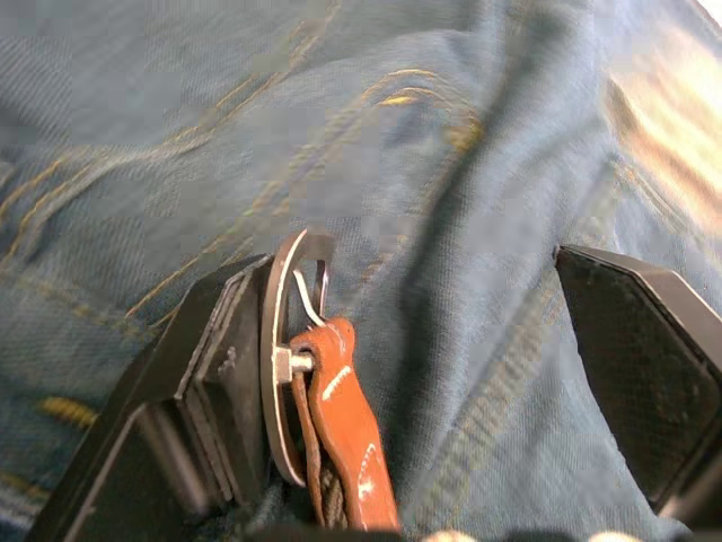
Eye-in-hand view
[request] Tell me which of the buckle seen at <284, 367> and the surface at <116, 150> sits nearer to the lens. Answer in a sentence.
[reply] Between the surface at <116, 150> and the buckle seen at <284, 367>, the nearer to the camera turns out to be the buckle seen at <284, 367>.
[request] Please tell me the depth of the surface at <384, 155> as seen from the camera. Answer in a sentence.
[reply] Measured from the camera, the surface at <384, 155> is 0.154 m away.
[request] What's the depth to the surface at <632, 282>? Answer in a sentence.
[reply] The picture puts the surface at <632, 282> at a depth of 0.075 m.
